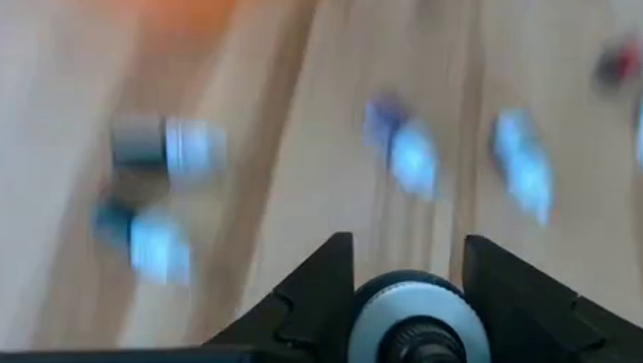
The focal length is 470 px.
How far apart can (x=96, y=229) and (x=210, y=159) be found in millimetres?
63

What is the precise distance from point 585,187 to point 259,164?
190 mm

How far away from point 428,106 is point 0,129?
0.231 meters

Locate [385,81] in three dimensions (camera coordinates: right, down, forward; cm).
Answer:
(4.0, -6.2, 28.8)

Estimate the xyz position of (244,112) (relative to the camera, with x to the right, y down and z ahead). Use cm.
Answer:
(-4.3, -4.0, 27.4)

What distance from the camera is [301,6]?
311 mm

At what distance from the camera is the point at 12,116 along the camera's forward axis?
0.866 feet

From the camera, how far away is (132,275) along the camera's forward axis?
0.748 ft

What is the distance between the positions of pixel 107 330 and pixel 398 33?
0.770 feet

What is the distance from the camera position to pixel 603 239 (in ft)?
0.807

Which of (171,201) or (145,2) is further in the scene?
(145,2)

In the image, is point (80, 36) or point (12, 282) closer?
point (12, 282)

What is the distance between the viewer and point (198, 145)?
9.90 inches

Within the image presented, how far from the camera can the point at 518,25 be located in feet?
1.029

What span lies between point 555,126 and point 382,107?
110mm

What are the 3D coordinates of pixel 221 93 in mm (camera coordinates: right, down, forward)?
(-57, -51, 278)

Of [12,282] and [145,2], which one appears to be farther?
[145,2]

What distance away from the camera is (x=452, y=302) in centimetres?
8.3

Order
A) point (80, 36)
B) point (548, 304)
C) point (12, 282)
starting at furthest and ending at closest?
point (80, 36), point (12, 282), point (548, 304)

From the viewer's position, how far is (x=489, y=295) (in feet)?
0.277

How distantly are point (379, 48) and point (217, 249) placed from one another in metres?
0.161

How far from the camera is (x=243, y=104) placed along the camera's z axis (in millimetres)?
276

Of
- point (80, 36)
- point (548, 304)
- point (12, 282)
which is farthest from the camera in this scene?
point (80, 36)
